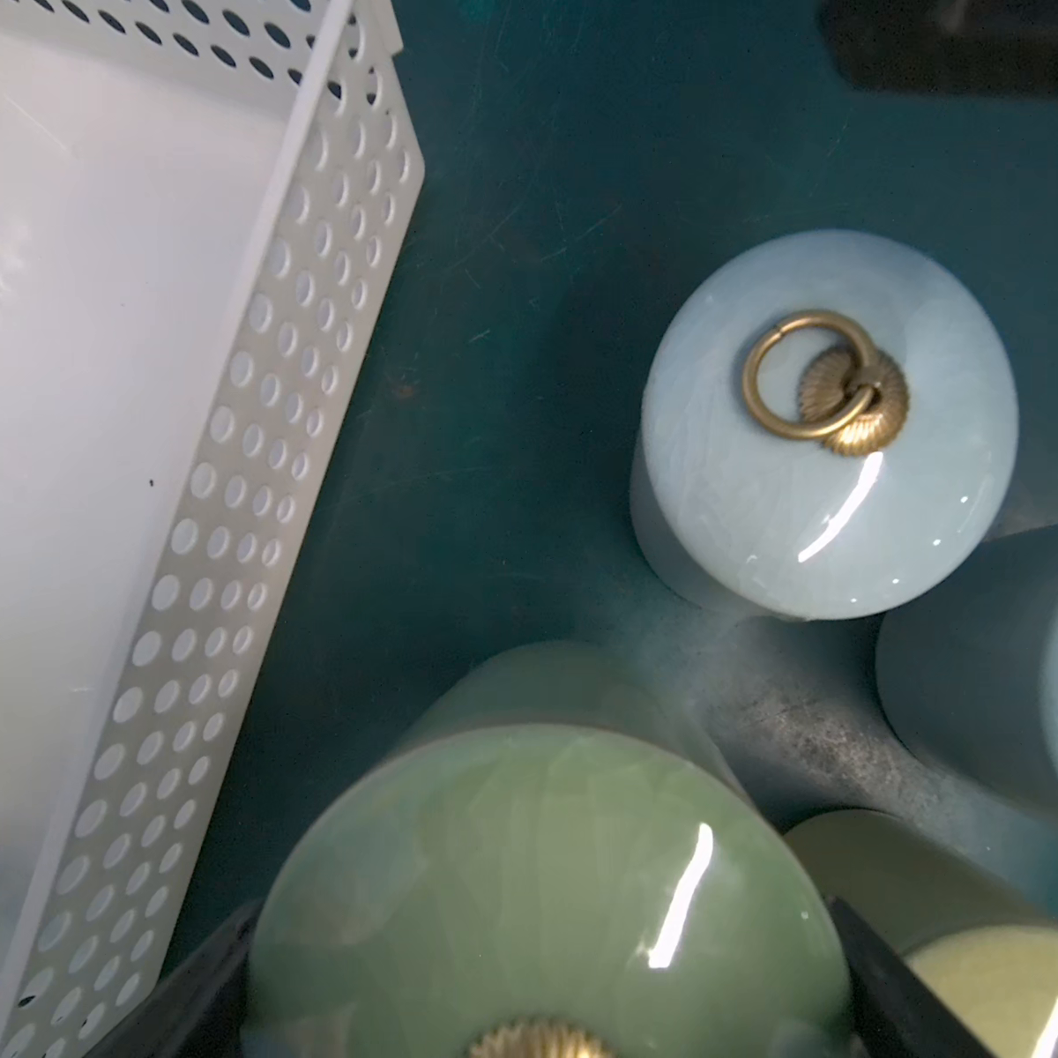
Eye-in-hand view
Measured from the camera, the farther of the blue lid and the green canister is the blue lid.
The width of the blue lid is 0.079 m.
